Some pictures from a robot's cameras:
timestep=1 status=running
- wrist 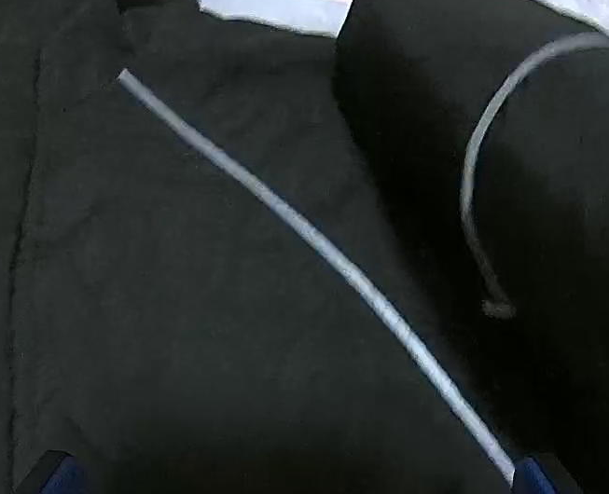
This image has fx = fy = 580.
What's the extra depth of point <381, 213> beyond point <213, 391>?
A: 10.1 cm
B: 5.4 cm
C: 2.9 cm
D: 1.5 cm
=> B
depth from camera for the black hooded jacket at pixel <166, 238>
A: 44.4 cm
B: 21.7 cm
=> B
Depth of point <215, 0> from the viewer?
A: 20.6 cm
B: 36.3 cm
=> B
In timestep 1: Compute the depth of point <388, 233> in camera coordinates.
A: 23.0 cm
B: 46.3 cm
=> A
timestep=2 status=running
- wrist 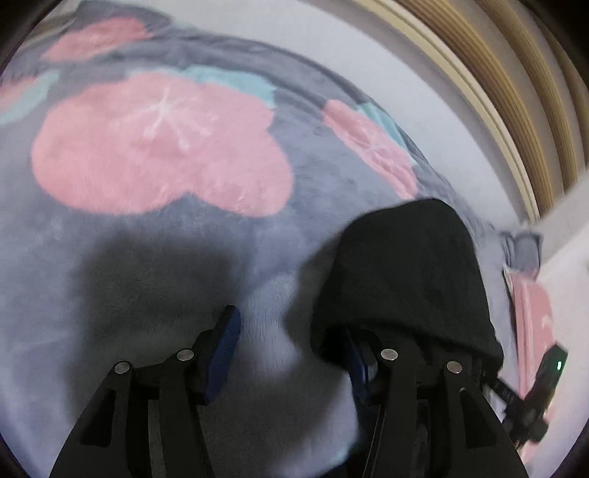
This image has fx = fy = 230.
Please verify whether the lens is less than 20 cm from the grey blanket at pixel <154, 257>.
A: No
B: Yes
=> B
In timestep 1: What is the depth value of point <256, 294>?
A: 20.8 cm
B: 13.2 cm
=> A
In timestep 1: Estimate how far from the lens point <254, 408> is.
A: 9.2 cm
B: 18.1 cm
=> B
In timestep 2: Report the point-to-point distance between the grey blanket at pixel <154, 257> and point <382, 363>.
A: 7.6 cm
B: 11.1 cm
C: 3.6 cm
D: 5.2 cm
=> B
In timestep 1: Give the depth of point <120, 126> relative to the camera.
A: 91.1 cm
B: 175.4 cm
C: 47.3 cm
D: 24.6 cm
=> D
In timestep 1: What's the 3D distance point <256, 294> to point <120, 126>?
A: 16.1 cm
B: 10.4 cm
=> B
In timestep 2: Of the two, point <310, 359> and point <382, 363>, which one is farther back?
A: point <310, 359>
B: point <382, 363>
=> A
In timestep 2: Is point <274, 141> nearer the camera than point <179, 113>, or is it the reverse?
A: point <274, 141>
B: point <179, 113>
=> B
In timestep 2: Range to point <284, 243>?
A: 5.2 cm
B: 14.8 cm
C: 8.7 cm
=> B
